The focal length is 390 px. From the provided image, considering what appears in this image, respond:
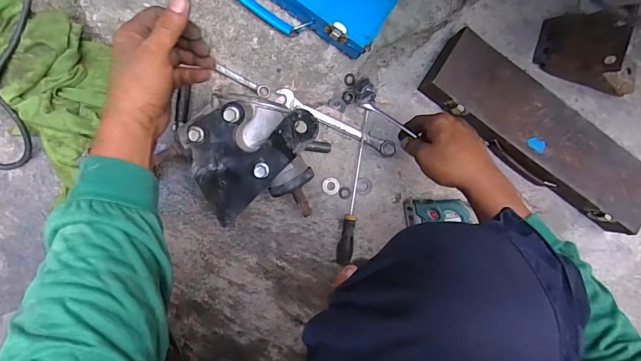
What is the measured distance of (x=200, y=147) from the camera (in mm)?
483

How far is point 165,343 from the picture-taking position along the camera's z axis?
1.009ft

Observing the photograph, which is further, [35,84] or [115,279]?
[35,84]

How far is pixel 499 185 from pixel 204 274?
1.360 feet

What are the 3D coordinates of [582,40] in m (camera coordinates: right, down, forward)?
(0.414, -0.222, 0.644)

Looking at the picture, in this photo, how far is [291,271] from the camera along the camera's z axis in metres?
0.60

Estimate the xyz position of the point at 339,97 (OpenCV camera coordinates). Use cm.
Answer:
(2.8, -13.0, 61.6)

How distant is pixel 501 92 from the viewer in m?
0.62

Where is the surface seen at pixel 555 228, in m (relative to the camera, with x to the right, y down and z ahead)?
(0.409, 0.083, 0.712)

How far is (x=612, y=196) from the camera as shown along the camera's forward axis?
0.68m

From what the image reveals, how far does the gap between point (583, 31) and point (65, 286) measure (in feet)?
2.58

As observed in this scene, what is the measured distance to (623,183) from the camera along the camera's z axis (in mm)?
687

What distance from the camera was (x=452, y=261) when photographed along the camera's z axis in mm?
231

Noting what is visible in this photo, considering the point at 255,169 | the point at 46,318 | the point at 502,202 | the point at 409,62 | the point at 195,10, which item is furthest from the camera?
the point at 409,62

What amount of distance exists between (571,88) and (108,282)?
2.580 feet

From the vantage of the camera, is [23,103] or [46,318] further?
[23,103]

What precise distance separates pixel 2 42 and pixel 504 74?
2.314 ft

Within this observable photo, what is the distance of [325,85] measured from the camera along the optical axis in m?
0.60

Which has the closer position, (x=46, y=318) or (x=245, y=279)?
(x=46, y=318)

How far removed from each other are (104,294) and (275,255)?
1.124ft

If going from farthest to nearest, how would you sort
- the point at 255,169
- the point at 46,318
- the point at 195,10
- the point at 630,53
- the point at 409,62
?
the point at 630,53 > the point at 409,62 > the point at 195,10 > the point at 255,169 > the point at 46,318

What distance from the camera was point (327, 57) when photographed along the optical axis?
593 millimetres

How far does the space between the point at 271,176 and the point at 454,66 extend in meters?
0.35
